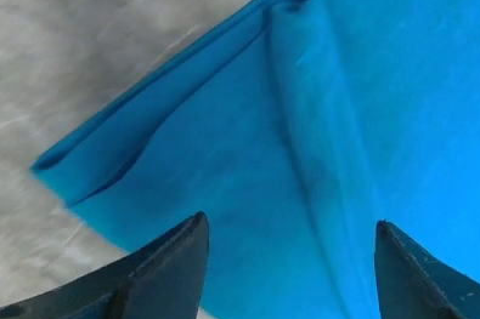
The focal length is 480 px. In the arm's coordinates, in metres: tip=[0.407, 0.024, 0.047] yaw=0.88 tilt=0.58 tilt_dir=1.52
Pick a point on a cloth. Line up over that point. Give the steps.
Cloth: pixel (472, 75)
Going straight down, the gripper lands at: (252, 179)
Gap right in the image: about 0.095 m
Gap up in the image: about 0.026 m
Image right, in the arm's axes = (cos(yaw), sin(yaw)) = (cos(0.88), sin(0.88)) = (0.637, 0.771)
Image up, in the arm's axes = (-sin(yaw), cos(yaw)) = (-0.771, 0.637)
Move = gap right * image right + gap up * image up = 0.095 * (0.637, 0.771) + 0.026 * (-0.771, 0.637) = (0.040, 0.090) m
Target = tip + move = (0.407, 0.024) + (0.040, 0.090) = (0.447, 0.114) m
Distance to move = sqrt(0.040^2 + 0.090^2) = 0.098 m
Lined up before the move (within 0.02 m)? 0.098 >= 0.02, so no
